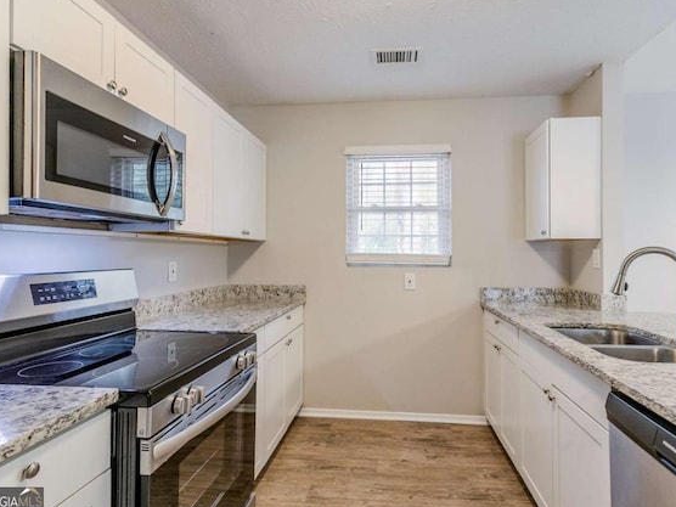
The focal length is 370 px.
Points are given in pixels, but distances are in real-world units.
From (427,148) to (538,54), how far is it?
0.91 meters

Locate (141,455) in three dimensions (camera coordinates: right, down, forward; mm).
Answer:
(-513, 530, 985)

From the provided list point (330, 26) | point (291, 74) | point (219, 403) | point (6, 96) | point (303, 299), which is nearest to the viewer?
point (6, 96)

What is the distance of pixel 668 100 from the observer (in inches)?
98.4

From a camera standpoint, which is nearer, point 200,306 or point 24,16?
point 24,16

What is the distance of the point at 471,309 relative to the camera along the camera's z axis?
2.74 meters

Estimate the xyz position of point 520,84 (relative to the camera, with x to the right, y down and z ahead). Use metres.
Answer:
(1.28, -1.18, 2.50)

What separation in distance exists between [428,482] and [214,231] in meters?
1.85

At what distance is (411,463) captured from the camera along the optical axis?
2203 mm

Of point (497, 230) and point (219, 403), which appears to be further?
point (497, 230)

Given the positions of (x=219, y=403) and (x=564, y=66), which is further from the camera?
(x=564, y=66)

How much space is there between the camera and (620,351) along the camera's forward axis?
152cm

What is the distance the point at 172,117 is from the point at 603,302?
8.69 feet

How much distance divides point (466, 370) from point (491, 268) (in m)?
0.80

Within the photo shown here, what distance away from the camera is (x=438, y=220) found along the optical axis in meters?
2.82

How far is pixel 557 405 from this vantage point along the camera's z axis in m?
1.47

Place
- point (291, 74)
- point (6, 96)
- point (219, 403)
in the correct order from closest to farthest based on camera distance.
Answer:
1. point (6, 96)
2. point (219, 403)
3. point (291, 74)

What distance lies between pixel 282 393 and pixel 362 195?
156cm

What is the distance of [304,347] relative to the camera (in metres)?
2.91

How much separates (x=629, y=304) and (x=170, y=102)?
3144 mm

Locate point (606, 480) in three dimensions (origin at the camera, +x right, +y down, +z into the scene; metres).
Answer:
(0.86, 0.73, 1.13)

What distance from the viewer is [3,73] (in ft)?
3.27

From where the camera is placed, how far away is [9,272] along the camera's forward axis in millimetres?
1331
